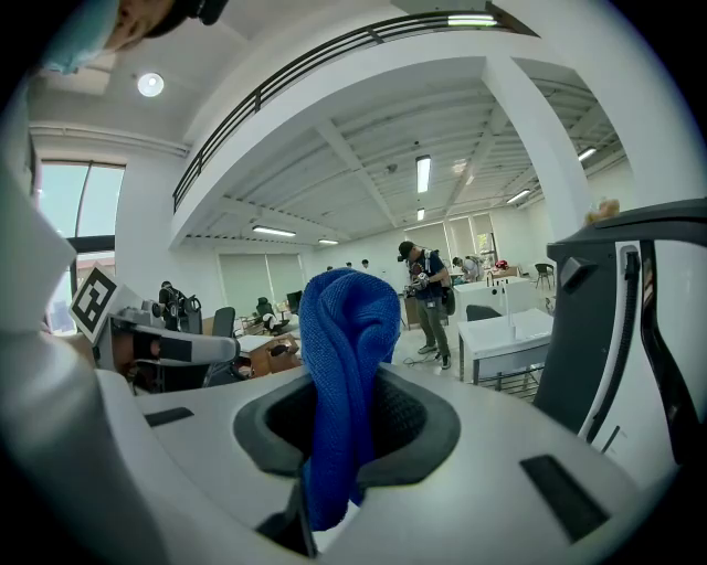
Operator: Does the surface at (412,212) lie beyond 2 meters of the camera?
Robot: yes
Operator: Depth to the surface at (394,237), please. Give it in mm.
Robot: 5110 millimeters
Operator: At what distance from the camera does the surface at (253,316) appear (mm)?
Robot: 4235 millimeters
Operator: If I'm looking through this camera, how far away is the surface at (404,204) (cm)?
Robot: 419.4 centimeters
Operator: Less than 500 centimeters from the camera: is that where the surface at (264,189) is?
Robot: yes
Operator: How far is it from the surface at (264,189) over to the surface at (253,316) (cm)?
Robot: 342.0 centimeters
